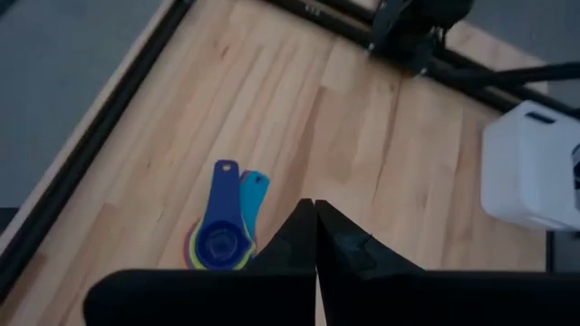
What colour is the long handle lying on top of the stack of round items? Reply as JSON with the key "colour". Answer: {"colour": "dark blue"}
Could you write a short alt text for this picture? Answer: A blurry view of a wooden tabletop with colourful measuring-spoon-like items and a white boxy object near black rails.
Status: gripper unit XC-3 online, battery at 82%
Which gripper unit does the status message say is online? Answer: XC-3
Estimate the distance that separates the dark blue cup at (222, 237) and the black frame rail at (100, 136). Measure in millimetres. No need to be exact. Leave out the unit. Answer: 214
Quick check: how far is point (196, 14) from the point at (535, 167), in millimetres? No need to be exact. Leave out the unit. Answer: 613
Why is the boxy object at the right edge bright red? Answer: It isn't red; it's white.
